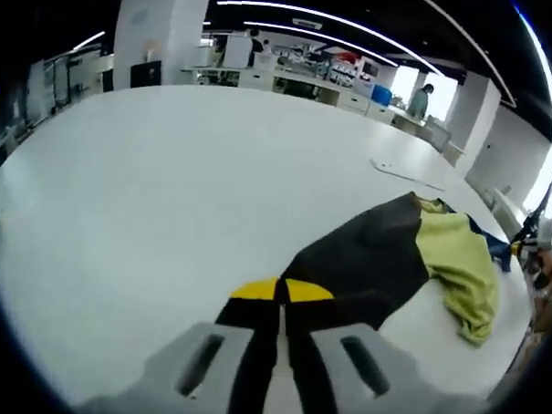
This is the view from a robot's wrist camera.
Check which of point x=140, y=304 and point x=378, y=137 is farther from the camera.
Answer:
I think point x=378, y=137.
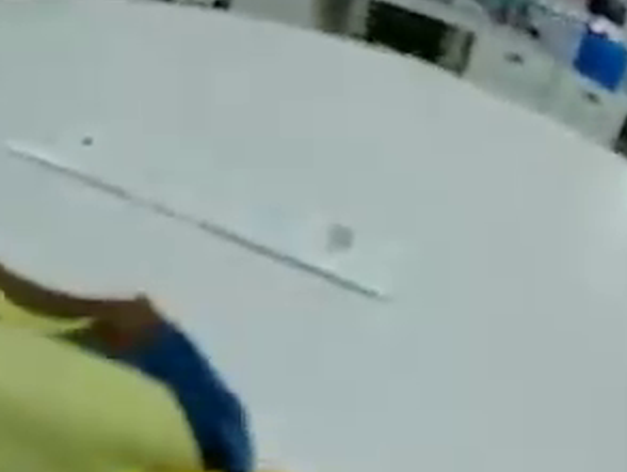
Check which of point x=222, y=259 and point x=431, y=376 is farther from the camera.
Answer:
I think point x=222, y=259.
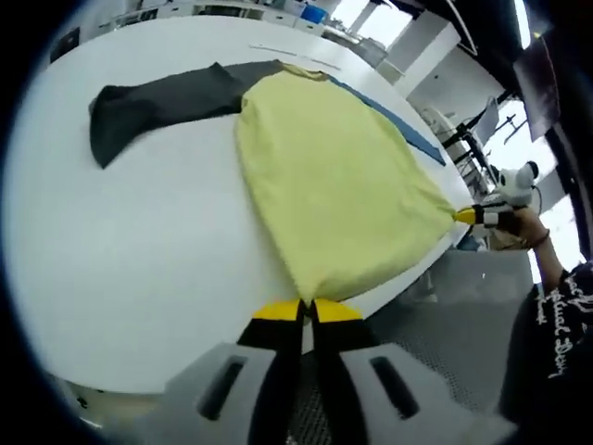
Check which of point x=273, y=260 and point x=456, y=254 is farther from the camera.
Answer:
I think point x=456, y=254.
